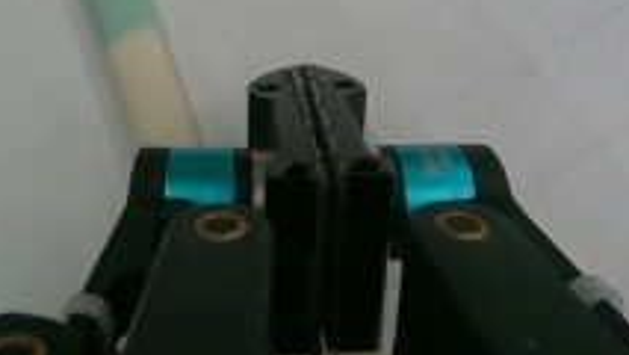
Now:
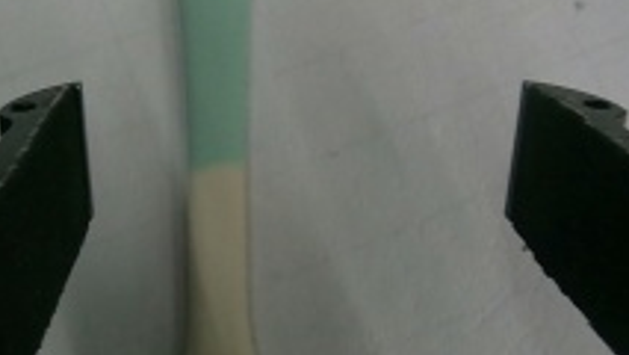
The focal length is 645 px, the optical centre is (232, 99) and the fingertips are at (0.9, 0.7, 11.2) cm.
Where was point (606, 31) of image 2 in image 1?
out of view
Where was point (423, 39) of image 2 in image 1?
[277, 0]
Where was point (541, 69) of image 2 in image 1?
[413, 11]
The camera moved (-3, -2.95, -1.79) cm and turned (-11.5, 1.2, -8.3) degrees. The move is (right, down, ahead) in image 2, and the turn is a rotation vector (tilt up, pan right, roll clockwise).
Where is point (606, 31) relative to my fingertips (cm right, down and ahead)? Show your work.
Match in image 1: out of view, so can't triangulate
Estimated depth ≈ 13.9 cm
Right of the camera = (x - centre x) × depth / focal length = (606 - 232) × 13.9 / 645 = 8.1 cm
Down from the camera = (y - centre y) × depth / focal length = (31 - 99) × 13.9 / 645 = -1.5 cm
From the fingertips = (right, down, depth) - fingertips = (8.1, -1.5, 13.9) - (0.9, 0.7, 11.2) = (7.2, -2.2, 2.7) cm
Between the fingers? no
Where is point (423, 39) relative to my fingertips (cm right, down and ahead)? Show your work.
Match in image 1: (277, 0)
Lens distortion: small
Without the rotation = (277, 0) rotated by (11.5, -1.2, 8.3) degrees = (290, -131)
Shift in y = -131 - 39 = -170 px
Pixels from centre = -131 - 99 = -230 px
Depth = (focal length × move down - pixels from centre × move ahead) / shift = (645 × (-2.95) - (-230) × (-1.79)) / (-170) = (-1902.75 - 411.7) / (-170) = -2314.45 / (-170) = 13.6 cm
Right of the camera = (x - centre x) × depth / focal length = (423 - 232) × 13.6 / 645 = 4.0 cm
Down from the camera = (y - centre y) × depth / focal length = (39 - 99) × 13.6 / 645 = -1.3 cm
From the fingertips = (right, down, depth) - fingertips = (4.0, -1.3, 13.6) - (0.9, 0.7, 11.2) = (3.1, -2.0, 2.4) cm
Between the fingers? no
